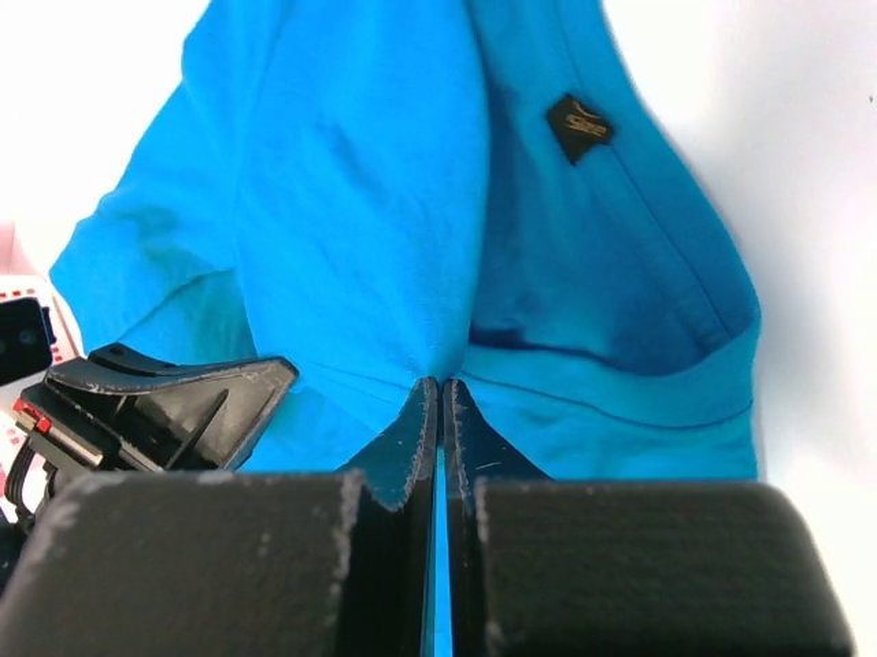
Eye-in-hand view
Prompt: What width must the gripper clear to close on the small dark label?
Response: 1.4 centimetres

